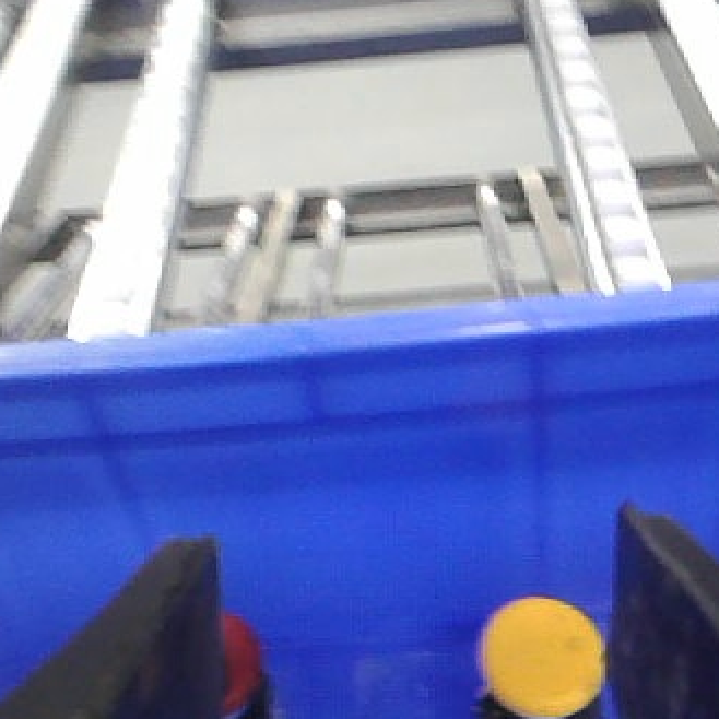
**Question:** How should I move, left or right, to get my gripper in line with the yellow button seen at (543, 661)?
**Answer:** right

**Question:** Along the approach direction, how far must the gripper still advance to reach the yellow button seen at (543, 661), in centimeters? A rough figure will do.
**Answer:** 18cm

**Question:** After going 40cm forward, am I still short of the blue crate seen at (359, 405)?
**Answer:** no

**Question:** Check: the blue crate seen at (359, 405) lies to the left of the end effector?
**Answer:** yes

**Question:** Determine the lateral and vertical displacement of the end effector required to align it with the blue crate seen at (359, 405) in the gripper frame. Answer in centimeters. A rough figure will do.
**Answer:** left 2cm; down 8cm

